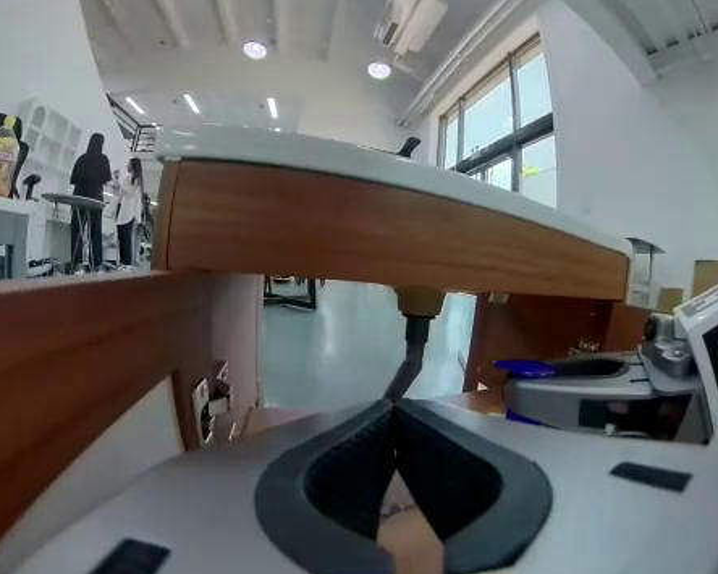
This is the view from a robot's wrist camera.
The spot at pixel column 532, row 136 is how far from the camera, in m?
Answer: 2.564 metres.
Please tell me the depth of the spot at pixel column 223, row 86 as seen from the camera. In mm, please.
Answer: 5421 millimetres.
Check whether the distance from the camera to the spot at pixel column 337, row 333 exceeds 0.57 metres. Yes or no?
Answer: Yes.
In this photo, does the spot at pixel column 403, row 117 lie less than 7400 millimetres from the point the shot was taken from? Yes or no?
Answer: Yes.
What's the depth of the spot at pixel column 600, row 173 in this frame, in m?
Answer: 1.572 metres.
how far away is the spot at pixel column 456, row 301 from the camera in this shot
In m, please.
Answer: 3.119 metres.
